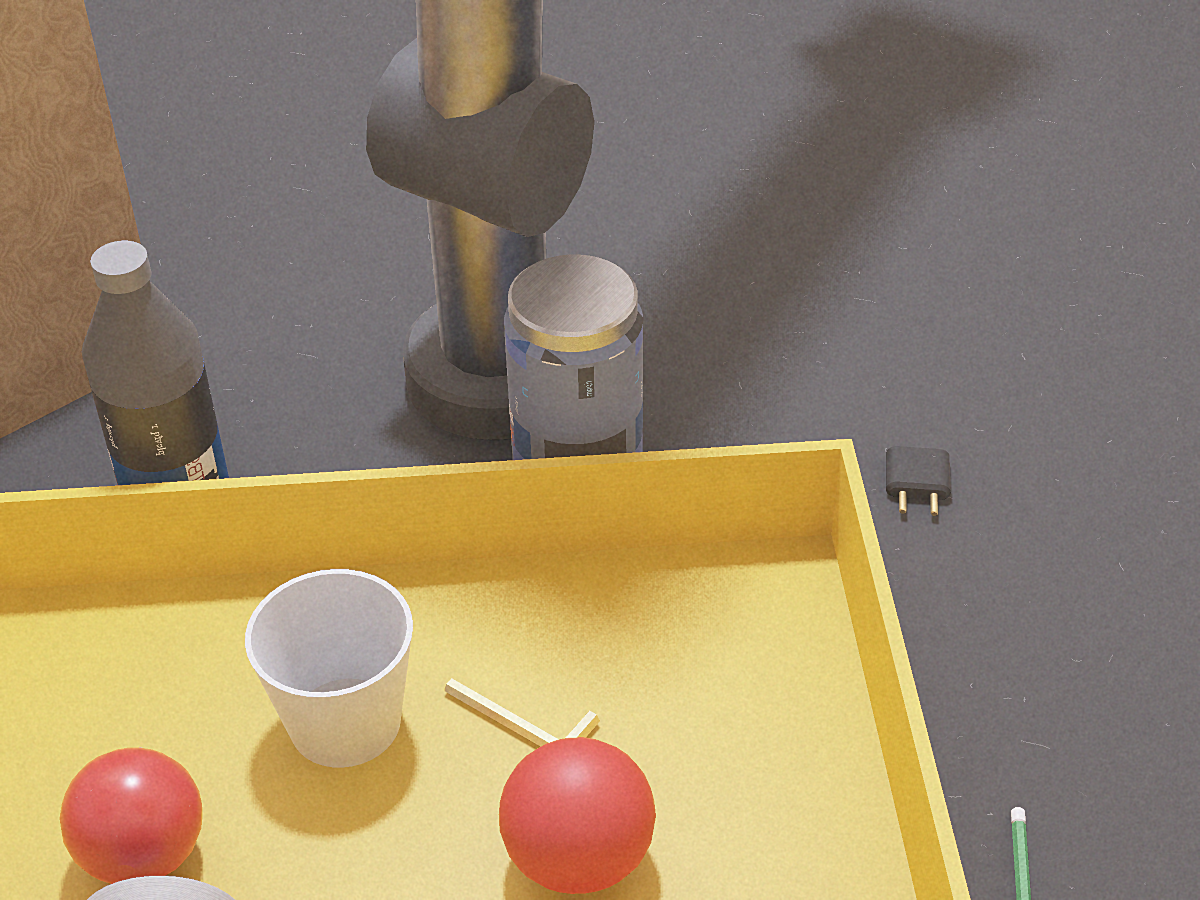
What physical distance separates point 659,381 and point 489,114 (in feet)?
0.832

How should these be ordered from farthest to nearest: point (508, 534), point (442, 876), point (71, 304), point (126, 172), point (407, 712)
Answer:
1. point (126, 172)
2. point (71, 304)
3. point (508, 534)
4. point (407, 712)
5. point (442, 876)

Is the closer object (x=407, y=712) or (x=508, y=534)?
(x=407, y=712)

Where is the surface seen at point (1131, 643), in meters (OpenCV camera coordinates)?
(0.303, 0.110, 1.041)

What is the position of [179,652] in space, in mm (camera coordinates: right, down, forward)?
(-240, 115, 1042)

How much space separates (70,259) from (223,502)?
0.695ft

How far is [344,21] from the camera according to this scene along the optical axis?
5.061ft

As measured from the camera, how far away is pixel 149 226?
133.9 cm

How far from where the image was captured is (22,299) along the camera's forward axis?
1131mm

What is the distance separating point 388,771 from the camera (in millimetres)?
980

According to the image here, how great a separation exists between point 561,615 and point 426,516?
9.7cm

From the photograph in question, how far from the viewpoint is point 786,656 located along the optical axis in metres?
1.034

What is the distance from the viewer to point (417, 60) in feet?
3.455

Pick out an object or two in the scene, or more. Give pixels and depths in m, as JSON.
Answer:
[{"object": "jar", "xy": [574, 359], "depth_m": 1.029}, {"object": "bottle", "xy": [148, 377], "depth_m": 1.004}]

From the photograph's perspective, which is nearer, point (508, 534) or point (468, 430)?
point (508, 534)

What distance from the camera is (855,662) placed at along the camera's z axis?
3.379 ft

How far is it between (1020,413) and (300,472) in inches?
18.23

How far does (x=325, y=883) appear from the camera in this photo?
0.930 meters
